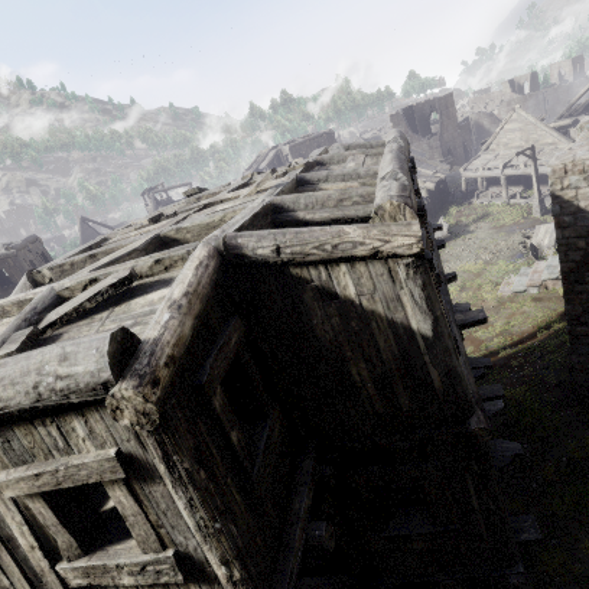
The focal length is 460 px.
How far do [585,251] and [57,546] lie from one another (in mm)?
12871

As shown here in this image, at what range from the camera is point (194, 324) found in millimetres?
4520

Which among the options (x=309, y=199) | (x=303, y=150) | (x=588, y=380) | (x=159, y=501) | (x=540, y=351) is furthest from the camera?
(x=303, y=150)

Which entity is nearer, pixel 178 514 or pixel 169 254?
pixel 178 514

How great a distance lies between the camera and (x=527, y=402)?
46.0 feet

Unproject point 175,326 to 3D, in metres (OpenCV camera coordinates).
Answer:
(-1.07, 0.30, 4.26)

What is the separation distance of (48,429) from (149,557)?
1.50 meters

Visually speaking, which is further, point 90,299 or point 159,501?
point 90,299

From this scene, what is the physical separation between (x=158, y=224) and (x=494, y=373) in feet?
44.9

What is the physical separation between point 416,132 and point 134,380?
65.1m

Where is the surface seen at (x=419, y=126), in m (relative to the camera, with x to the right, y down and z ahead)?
(16.90, -22.51, 61.99)

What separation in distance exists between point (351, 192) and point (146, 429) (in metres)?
4.88

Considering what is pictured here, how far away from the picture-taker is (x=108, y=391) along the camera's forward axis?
368 centimetres

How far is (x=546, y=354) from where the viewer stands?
17.1m

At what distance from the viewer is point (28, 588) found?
489cm

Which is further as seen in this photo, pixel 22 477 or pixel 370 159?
pixel 370 159

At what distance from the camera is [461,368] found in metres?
5.64

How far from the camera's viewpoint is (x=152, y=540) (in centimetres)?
422

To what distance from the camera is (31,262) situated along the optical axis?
92.0 ft

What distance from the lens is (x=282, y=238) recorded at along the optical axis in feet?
17.9

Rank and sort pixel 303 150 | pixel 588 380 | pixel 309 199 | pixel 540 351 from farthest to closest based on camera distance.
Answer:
pixel 303 150 → pixel 540 351 → pixel 588 380 → pixel 309 199

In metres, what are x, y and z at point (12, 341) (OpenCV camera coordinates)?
(-3.06, 0.52, 5.23)

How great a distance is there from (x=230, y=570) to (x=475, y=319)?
5881 mm
